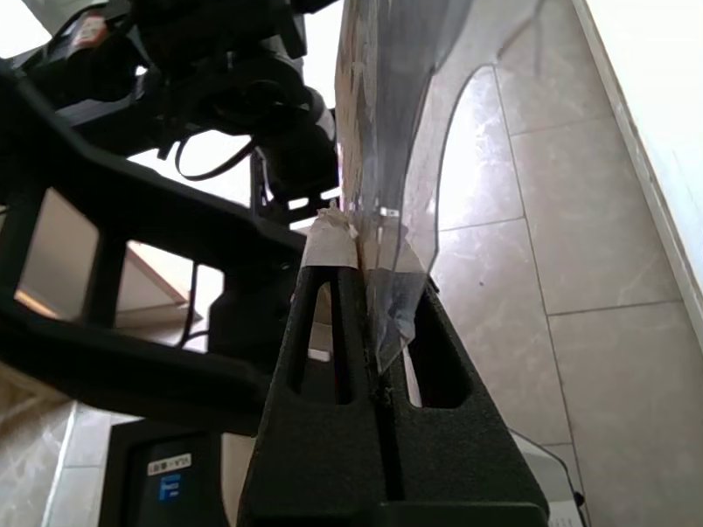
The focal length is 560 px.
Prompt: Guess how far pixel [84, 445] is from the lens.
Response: It's 1582 millimetres away.

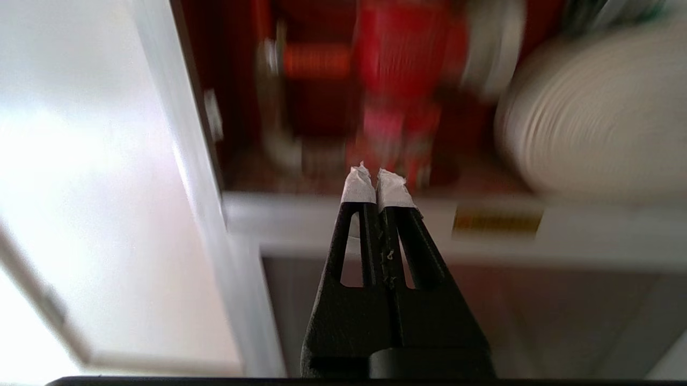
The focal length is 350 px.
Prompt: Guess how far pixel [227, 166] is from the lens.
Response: It's 416 millimetres away.

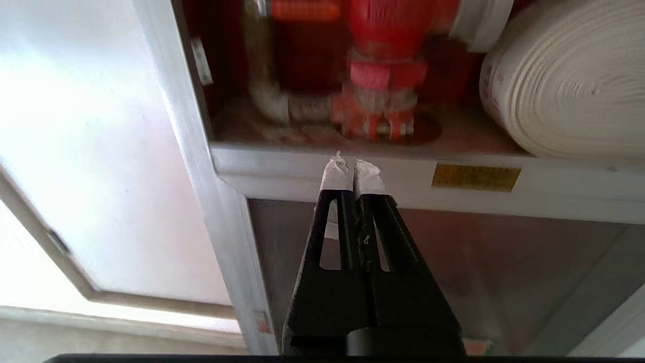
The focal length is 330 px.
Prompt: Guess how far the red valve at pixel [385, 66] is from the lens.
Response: It's 355 millimetres away.

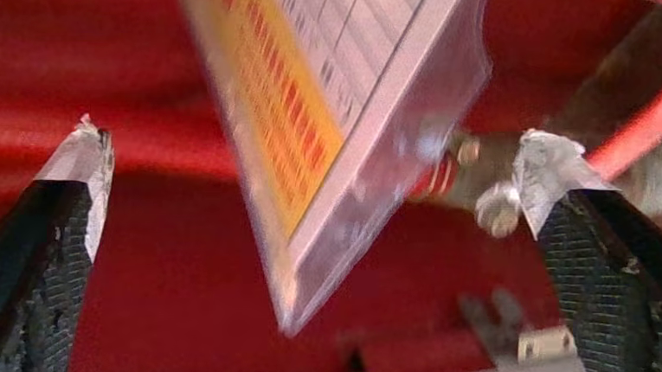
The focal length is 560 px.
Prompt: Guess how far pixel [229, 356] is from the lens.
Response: It's 248 millimetres away.

